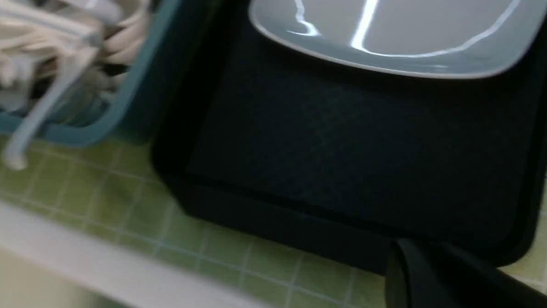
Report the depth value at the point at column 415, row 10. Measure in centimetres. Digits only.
37.3

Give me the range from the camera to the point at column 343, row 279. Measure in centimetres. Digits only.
30.4

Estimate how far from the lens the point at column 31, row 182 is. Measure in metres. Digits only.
0.408

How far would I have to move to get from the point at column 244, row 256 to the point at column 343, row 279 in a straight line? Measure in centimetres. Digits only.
7.9

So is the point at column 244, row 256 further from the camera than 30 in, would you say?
no

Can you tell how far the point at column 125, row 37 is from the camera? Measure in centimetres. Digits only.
36.2

